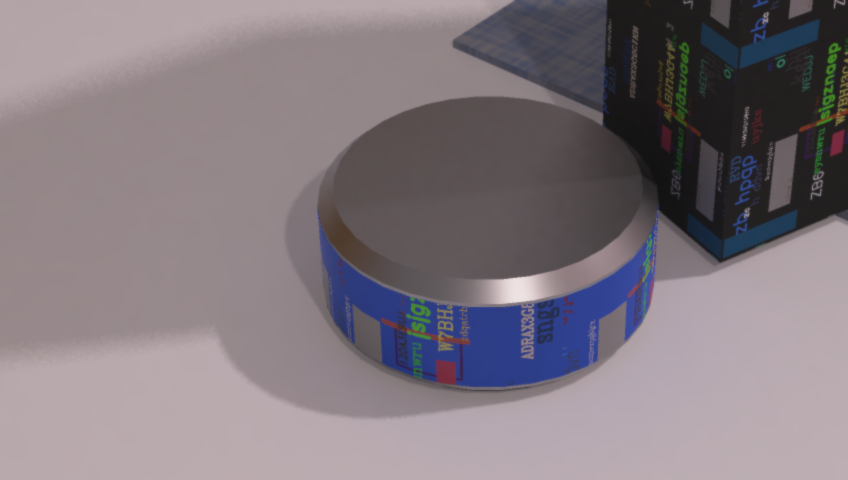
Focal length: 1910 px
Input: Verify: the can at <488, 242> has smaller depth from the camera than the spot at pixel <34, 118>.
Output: yes
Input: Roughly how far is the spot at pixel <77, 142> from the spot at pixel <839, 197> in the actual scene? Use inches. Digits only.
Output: 9
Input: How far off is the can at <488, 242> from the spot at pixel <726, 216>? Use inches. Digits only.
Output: 3
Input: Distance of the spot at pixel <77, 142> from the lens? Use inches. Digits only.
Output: 22
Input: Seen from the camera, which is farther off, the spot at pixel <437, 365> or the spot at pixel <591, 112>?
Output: spot at pixel <591, 112>
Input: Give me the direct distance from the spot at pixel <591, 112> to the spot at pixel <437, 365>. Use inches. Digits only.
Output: 5
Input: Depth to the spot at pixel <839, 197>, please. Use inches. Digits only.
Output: 20
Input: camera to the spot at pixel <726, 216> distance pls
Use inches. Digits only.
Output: 19
